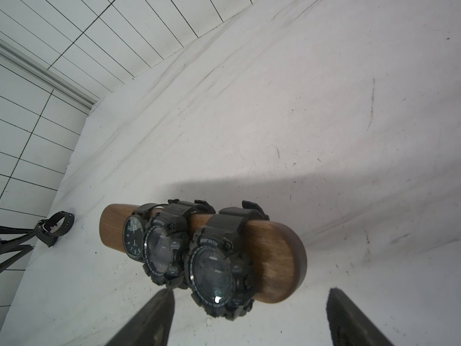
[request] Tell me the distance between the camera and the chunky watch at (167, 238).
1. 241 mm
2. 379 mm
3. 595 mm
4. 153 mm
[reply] 4.
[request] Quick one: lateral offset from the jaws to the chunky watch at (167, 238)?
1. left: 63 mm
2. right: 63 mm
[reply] 1.
